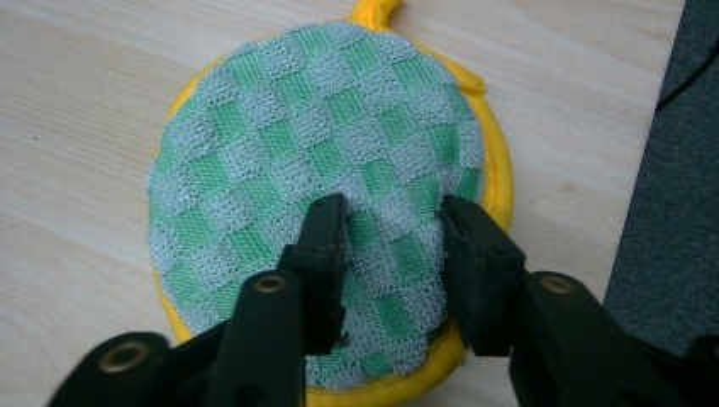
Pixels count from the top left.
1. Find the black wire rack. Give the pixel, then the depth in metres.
The camera can't see the black wire rack from here.
2. Find the round green-and-yellow scrubber and give the pixel.
(304, 165)
3. Looking at this photo, what's the depth of the point at (73, 209) (metres)?
Roughly 0.144 m.
